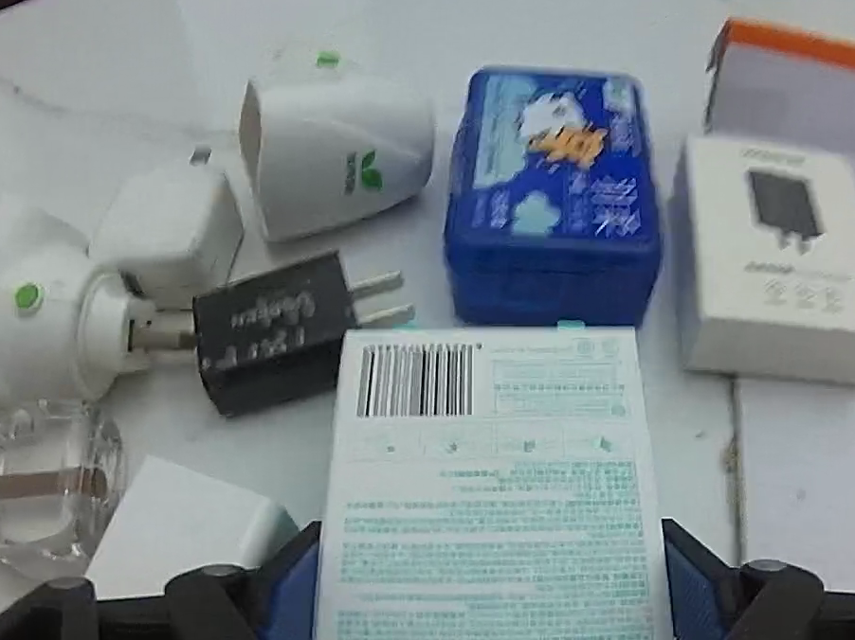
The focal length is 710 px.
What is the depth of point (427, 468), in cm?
13.4
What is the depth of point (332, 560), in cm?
12.2
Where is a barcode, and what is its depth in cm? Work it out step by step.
Pixel: (416, 382)
Edge pixels: (358, 380), (473, 380)
Size in pixels = 473 - 358 = 115 px
Actual size: about 2.4 cm
Depth = focal length * actual size / size in pixels = 710 * 2.4 / 115 = 14.8 cm
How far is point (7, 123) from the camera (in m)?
0.291
